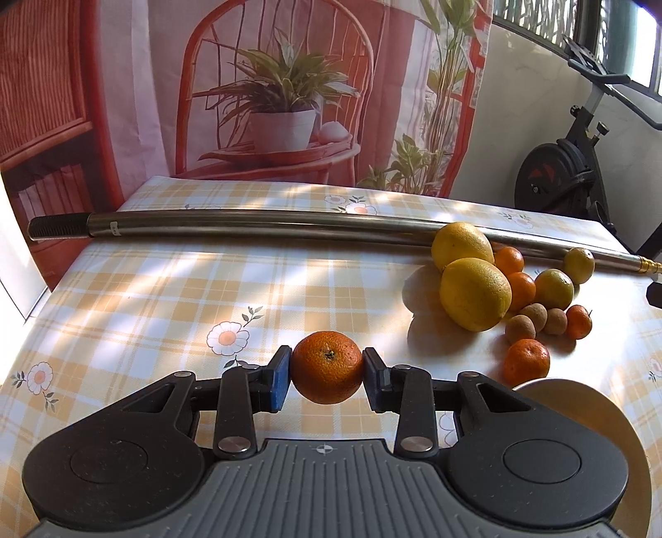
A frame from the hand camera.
Prompt: How much is the distance from the table near [166, 290] to the spot at pixel [389, 304]?
Response: About 19.3 cm

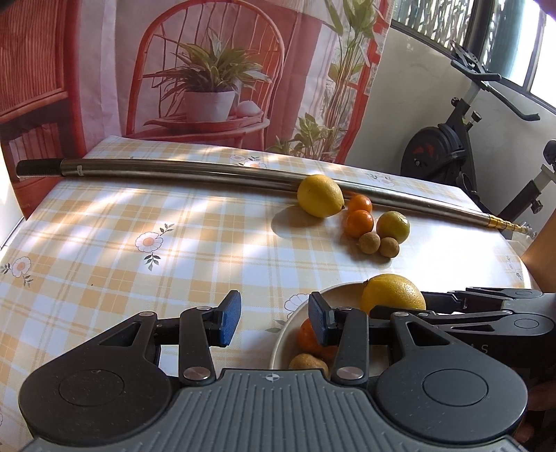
Prompt: How much is the distance from the small brown fruit near [307, 361] to the metal pole near [180, 168]?
Response: About 29.7 cm

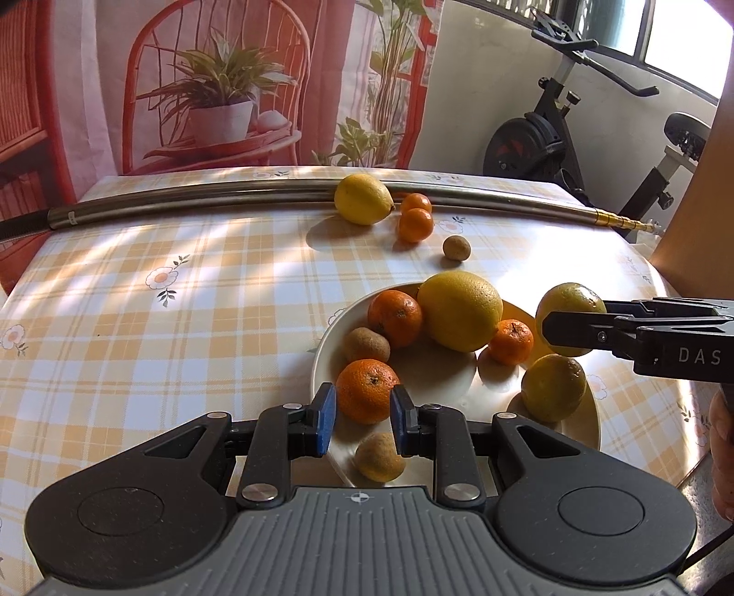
Prompt: How much is the distance from the spot at pixel [340, 265] to the spot at pixel [471, 110]?
Response: About 145.5 cm

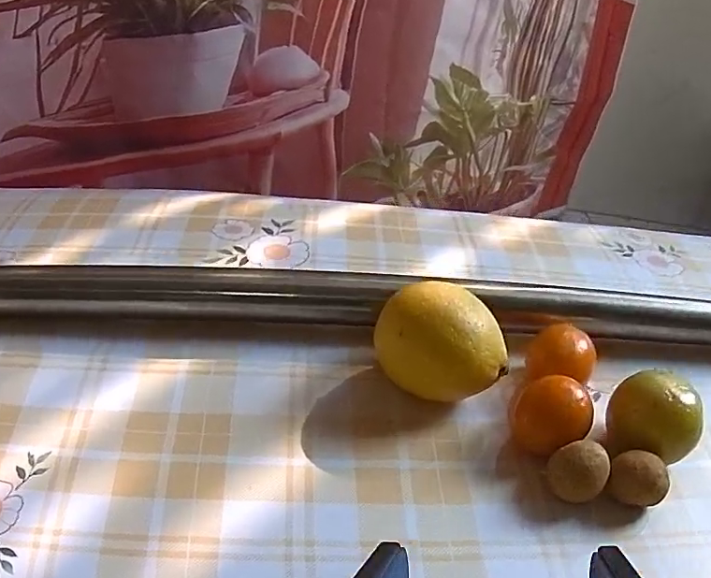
Prompt: How much is the distance from the spot at pixel [91, 424] to the spot at pixel [201, 230]?
Response: About 17.6 cm

